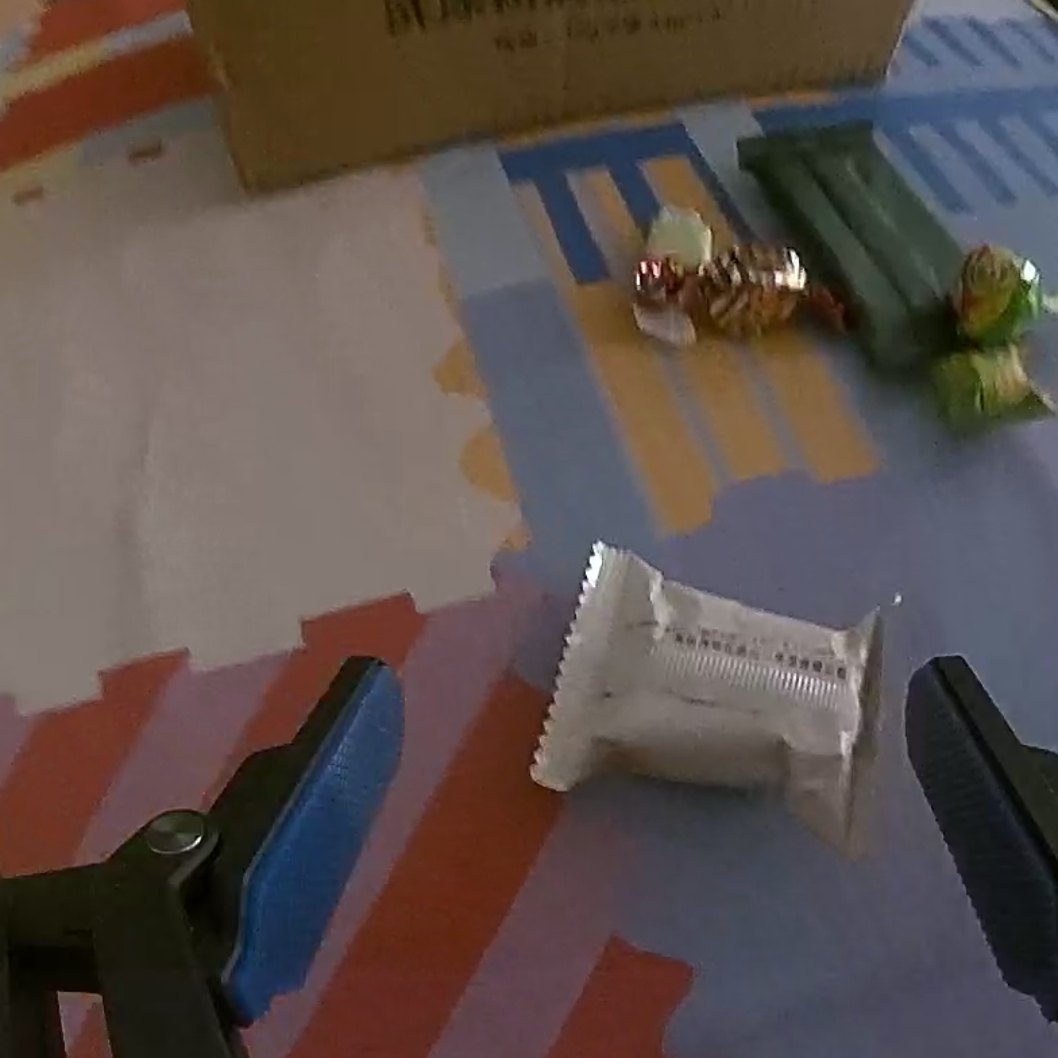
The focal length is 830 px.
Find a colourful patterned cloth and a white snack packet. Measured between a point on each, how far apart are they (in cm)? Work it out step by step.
Colourful patterned cloth: pixel (7, 463), depth ≈ 17.4 cm
White snack packet: pixel (682, 682), depth ≈ 14.0 cm
Difference across the image ≈ 18.3 cm
Depth difference = 17.4 − 14.0 = 3.4 cm
Straight-line distance = √(difference across the image² + depth difference²) = √(18.3² + 3.4²) = 18.6 cm
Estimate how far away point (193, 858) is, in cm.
6.7
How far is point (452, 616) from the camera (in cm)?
16.8
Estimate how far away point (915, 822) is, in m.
0.151
